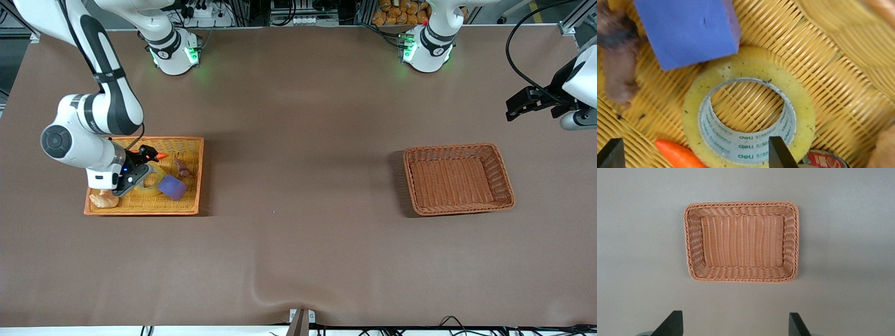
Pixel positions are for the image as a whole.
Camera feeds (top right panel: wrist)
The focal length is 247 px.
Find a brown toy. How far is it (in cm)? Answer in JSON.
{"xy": [615, 50], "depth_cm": 20.0}
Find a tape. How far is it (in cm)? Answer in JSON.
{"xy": [802, 116], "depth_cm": 19.1}
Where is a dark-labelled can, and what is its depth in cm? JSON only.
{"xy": [826, 162], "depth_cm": 23.0}
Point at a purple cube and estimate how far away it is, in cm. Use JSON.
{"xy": [686, 19], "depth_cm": 17.7}
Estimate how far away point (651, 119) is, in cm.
26.8
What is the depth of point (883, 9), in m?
0.150
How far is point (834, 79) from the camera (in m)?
0.226
